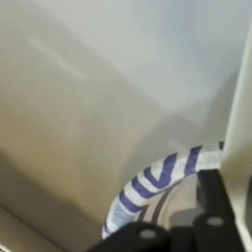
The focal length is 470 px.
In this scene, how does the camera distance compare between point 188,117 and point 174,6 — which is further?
point 188,117

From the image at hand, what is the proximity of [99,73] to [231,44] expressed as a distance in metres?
0.06

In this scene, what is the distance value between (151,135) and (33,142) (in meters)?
0.07

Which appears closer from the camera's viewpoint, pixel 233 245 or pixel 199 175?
pixel 233 245

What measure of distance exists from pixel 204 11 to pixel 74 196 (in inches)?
5.03

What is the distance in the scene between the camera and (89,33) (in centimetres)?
22.3

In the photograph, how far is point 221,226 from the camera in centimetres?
12.3

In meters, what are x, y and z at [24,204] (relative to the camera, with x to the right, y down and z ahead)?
(-0.061, 0.048, 0.283)

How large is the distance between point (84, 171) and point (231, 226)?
14.4cm

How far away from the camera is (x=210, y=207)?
139 mm

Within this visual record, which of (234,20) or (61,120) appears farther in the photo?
(61,120)

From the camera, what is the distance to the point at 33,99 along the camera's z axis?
24.9 centimetres

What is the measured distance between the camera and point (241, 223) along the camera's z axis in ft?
0.55

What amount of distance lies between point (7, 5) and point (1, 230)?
4.57 inches

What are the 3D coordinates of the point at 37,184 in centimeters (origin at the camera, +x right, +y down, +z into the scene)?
(-5.1, 3.4, 27.4)

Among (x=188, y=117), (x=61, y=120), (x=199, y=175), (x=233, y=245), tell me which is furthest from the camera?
(x=61, y=120)

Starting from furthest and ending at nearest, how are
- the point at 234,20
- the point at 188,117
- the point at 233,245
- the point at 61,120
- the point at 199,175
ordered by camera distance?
1. the point at 61,120
2. the point at 188,117
3. the point at 234,20
4. the point at 199,175
5. the point at 233,245

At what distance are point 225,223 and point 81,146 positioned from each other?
13.8 centimetres

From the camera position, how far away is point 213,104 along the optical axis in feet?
0.72

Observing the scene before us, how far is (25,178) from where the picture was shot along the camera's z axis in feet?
0.90

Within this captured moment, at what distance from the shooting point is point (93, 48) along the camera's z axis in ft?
0.74

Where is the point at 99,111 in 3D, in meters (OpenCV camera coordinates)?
(-0.013, -0.007, 0.240)

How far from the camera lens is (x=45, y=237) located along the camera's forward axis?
0.951 ft
